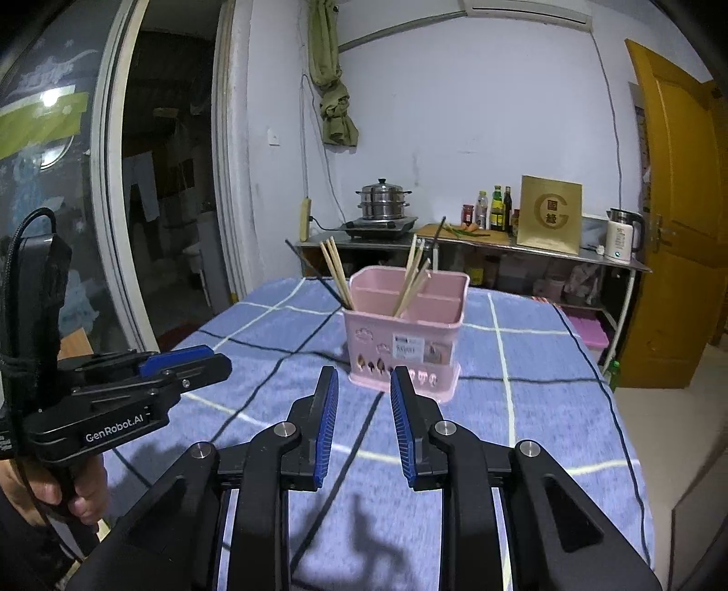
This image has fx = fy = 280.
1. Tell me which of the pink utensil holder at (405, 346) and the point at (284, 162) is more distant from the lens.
the point at (284, 162)
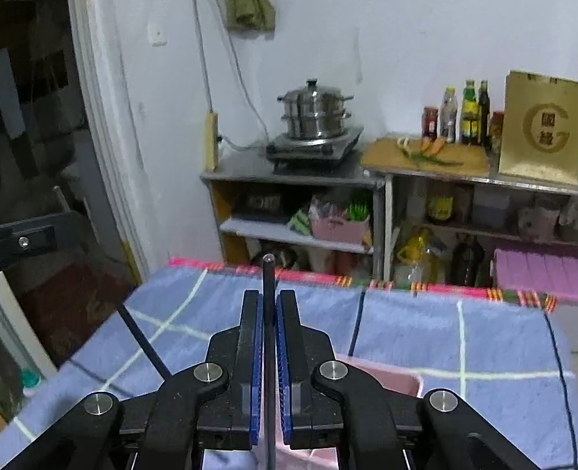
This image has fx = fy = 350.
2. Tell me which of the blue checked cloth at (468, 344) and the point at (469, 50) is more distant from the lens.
the point at (469, 50)
